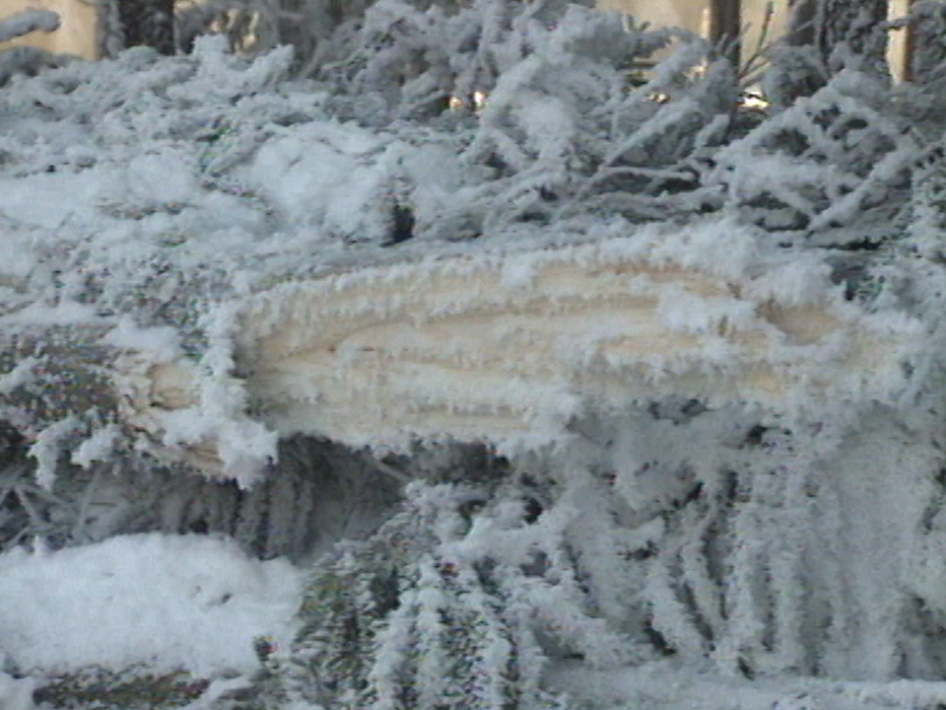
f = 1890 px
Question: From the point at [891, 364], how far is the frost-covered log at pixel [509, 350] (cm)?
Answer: 46.8 centimetres

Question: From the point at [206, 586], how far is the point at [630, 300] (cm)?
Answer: 67.2 centimetres

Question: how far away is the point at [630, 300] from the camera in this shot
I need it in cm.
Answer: 230.4 centimetres

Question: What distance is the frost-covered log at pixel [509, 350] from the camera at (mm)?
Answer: 2374 millimetres

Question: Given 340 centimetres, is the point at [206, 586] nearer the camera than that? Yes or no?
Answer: Yes

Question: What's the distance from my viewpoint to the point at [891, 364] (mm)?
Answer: 2243 millimetres

